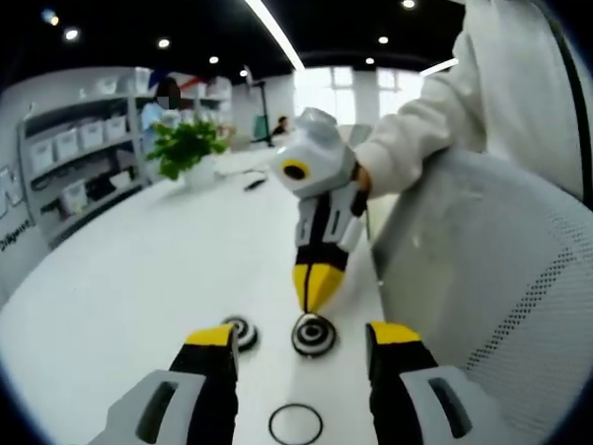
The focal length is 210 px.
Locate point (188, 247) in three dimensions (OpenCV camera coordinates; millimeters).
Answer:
(-218, 49, 385)

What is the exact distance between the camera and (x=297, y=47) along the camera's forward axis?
10.891 ft

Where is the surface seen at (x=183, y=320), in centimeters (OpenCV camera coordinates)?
(-14.6, 12.4, 22.0)

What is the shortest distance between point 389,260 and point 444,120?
228 mm

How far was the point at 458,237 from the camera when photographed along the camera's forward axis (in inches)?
6.93

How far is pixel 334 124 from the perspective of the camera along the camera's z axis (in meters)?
0.186

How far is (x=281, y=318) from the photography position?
223 millimetres

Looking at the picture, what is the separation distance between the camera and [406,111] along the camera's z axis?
0.835ft

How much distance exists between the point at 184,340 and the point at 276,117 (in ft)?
17.790

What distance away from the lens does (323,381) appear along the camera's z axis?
0.149 m

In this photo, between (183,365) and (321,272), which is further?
(321,272)

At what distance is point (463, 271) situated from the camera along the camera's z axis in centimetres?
15.4

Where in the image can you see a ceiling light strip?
(268,27)

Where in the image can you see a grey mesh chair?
(490,272)

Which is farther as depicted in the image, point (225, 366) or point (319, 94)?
point (319, 94)

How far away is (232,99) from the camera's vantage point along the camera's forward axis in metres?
4.539

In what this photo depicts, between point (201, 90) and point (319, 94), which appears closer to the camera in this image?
point (201, 90)

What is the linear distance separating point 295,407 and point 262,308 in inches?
5.11

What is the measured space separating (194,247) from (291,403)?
33.7cm
